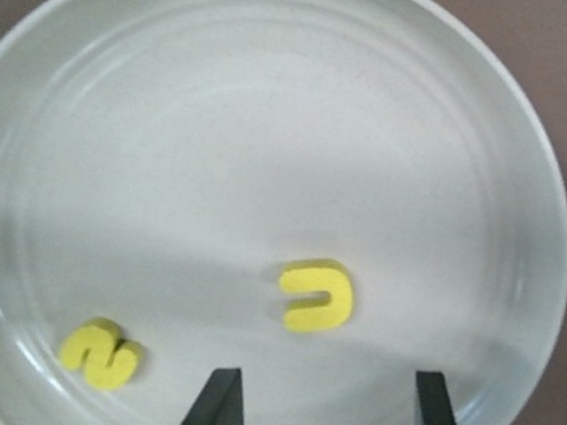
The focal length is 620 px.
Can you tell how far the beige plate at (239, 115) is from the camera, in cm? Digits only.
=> 20.2
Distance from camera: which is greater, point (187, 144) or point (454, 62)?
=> point (187, 144)
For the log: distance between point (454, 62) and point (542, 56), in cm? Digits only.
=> 3.7
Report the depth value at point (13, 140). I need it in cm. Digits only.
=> 20.2
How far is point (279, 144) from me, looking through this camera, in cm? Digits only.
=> 20.4
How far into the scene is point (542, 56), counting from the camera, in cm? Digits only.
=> 19.3
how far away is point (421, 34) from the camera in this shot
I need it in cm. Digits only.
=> 17.8
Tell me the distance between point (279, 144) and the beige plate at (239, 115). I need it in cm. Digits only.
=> 1.6
